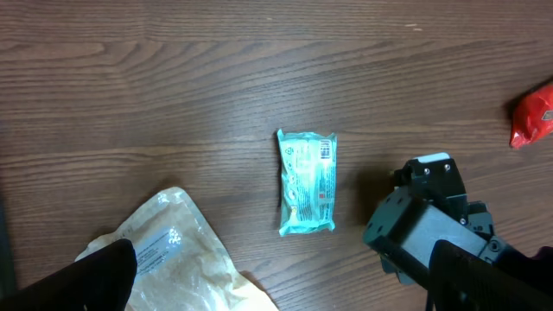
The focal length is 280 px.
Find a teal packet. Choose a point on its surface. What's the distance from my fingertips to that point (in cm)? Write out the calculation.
Where the fingertips would meet: at (275, 255), depth ≈ 9.5 cm
Teal packet: at (308, 149), depth ≈ 34.8 cm
Forward = object depth − fingertip depth = 34.8 − 9.5 = 25.3 cm
Right of the fingertips ≈ 3.8 cm
Down from the fingertips ≈ -4.2 cm
Straight-line distance = √(forward² + right² + down²) = √(25.3² + 3.8² + (-4.2)²) = 25.9 cm
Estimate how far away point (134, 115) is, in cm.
32.9
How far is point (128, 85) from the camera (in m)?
0.327
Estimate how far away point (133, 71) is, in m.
0.328
